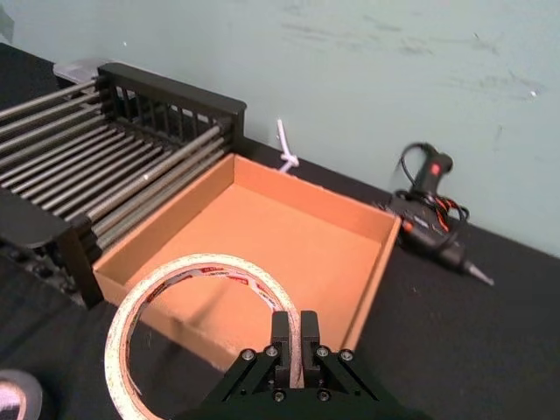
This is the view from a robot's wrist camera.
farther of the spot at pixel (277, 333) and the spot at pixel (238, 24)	spot at pixel (238, 24)
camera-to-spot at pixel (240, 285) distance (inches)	12.1
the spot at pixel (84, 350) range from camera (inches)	9.9
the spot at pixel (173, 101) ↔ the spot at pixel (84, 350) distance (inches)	10.9
